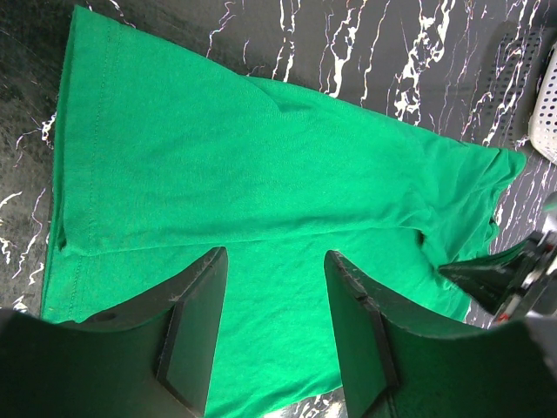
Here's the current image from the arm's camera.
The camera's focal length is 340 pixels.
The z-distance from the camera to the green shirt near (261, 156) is 26 cm.
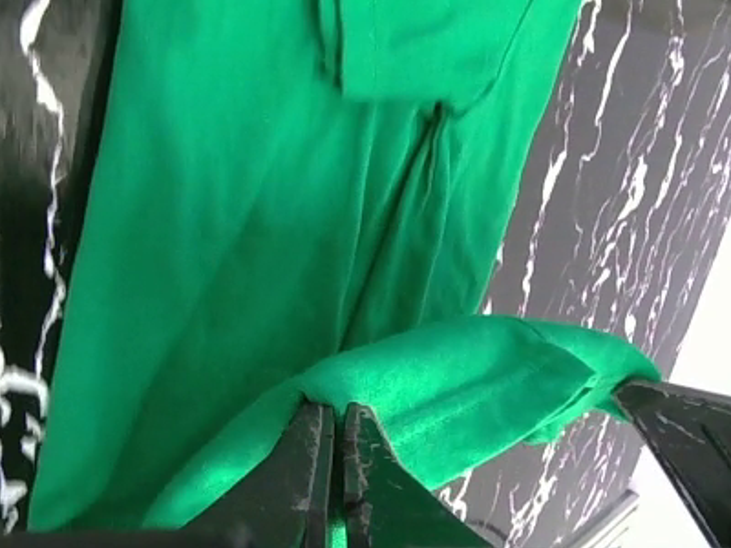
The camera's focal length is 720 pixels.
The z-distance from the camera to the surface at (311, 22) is 22 cm.
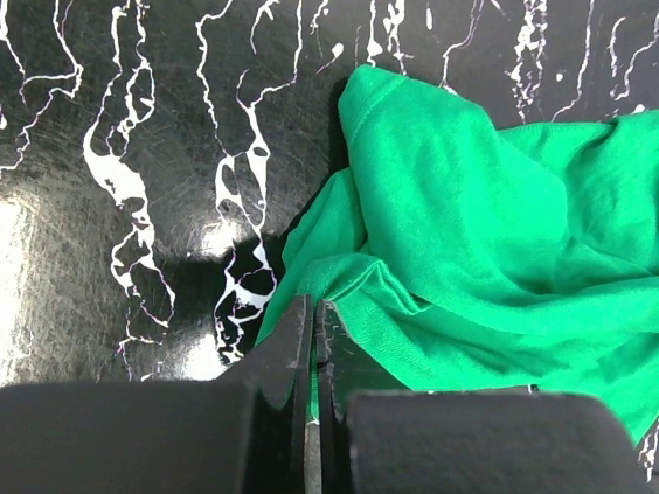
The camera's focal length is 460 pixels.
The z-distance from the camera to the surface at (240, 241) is 21 cm.
